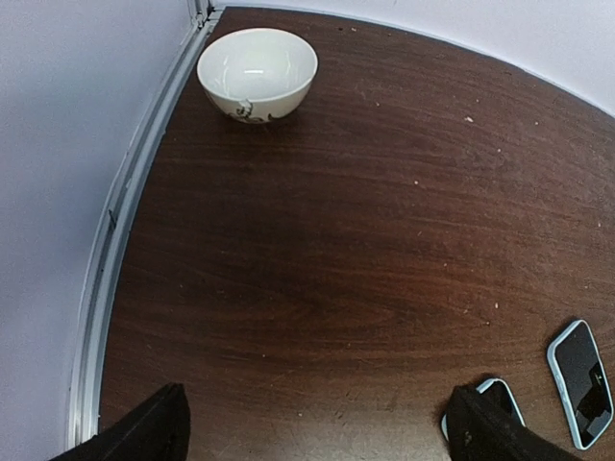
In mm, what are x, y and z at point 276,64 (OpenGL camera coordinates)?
(-44, 191, -316)

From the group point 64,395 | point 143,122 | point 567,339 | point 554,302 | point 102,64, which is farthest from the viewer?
point 143,122

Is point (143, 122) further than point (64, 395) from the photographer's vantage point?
Yes

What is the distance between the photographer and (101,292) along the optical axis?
258 mm

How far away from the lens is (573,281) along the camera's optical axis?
1.014 ft

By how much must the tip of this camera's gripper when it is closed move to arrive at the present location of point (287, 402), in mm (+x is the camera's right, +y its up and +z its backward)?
(-25, -80, -149)

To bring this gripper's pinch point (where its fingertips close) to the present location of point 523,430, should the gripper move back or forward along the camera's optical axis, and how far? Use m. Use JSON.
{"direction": "back", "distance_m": 0.033}

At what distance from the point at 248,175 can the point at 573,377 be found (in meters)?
0.41

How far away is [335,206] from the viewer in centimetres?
30.5

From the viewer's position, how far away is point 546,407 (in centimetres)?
25.6

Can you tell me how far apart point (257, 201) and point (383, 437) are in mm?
242

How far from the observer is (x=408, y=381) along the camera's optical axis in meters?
0.26

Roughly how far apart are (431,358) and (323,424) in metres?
0.11

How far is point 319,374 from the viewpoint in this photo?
0.25 meters

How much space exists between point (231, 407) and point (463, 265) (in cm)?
25.2

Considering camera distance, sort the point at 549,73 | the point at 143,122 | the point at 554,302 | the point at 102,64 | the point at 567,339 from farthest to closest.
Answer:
the point at 549,73 → the point at 143,122 → the point at 554,302 → the point at 567,339 → the point at 102,64

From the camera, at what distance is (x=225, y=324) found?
258 millimetres

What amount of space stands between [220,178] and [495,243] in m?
0.29

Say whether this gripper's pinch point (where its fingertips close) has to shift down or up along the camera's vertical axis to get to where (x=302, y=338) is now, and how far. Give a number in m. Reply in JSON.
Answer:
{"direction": "down", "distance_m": 0.029}

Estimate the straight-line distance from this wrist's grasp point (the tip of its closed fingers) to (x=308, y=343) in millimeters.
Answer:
171

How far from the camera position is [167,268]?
0.878 feet

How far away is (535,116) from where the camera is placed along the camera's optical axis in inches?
15.68

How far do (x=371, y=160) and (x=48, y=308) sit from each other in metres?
0.34

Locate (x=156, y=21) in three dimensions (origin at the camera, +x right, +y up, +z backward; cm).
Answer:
(-21.0, 28.6, -32.1)

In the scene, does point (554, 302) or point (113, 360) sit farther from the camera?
point (554, 302)

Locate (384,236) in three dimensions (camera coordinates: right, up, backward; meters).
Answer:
(0.064, 0.003, -0.300)

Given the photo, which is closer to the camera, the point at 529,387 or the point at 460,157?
the point at 529,387
